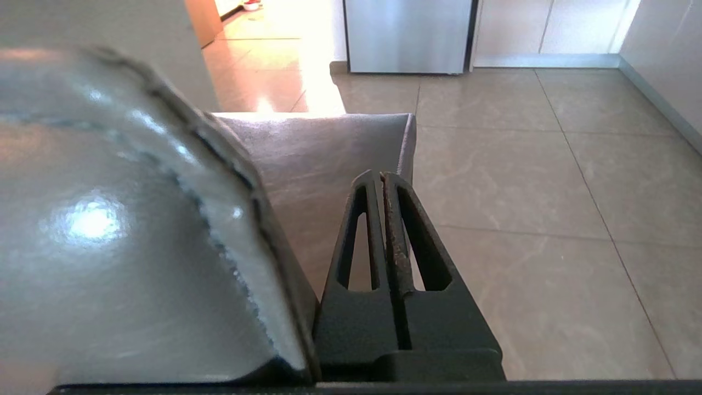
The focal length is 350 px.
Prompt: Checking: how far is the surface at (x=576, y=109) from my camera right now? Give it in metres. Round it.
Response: Around 1.58 metres.

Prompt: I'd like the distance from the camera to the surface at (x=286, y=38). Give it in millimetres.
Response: Around 2526 millimetres.

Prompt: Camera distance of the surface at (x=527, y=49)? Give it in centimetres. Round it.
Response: Around 187 centimetres.

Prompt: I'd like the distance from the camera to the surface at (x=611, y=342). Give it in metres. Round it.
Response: Around 0.79 metres.

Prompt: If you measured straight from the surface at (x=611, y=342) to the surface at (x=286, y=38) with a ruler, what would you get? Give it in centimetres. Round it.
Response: Around 253 centimetres.

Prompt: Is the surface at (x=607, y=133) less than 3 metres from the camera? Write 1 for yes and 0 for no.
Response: 1

